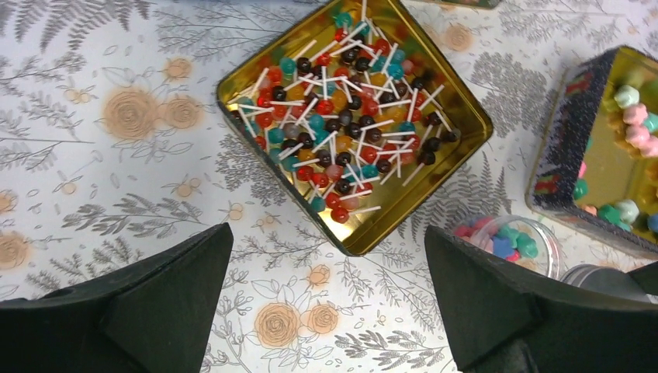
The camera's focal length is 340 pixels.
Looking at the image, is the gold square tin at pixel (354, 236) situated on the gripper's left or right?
right
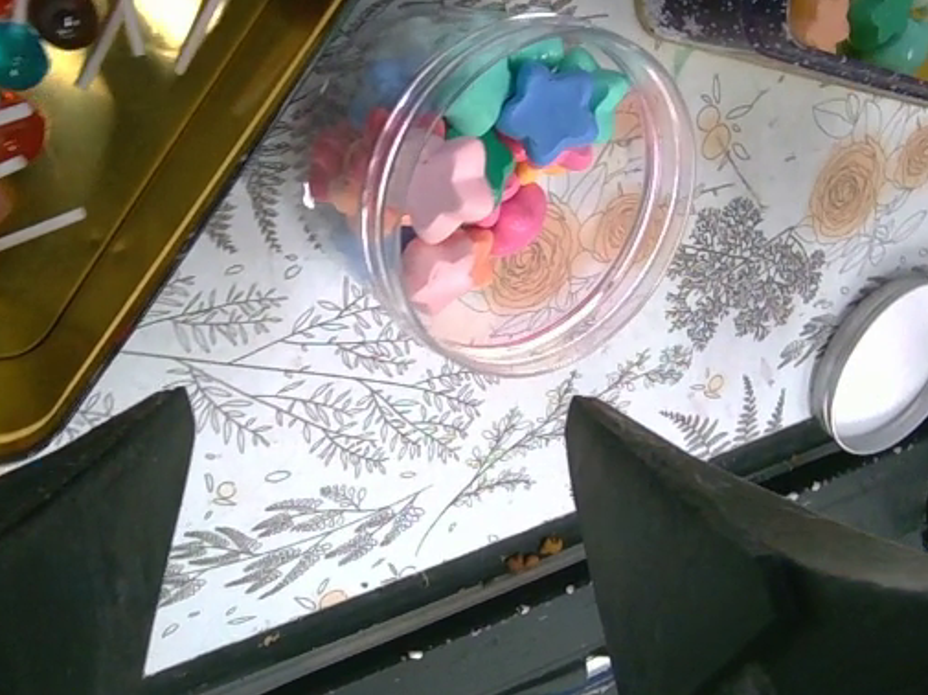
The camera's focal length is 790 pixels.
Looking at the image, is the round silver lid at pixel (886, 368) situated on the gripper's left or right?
right
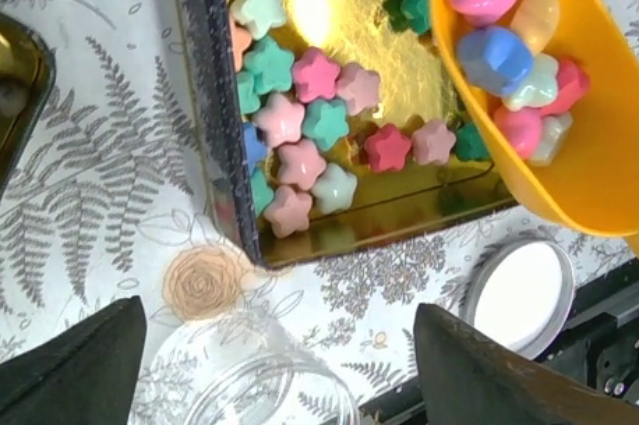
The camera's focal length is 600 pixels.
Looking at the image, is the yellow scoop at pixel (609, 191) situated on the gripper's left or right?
right
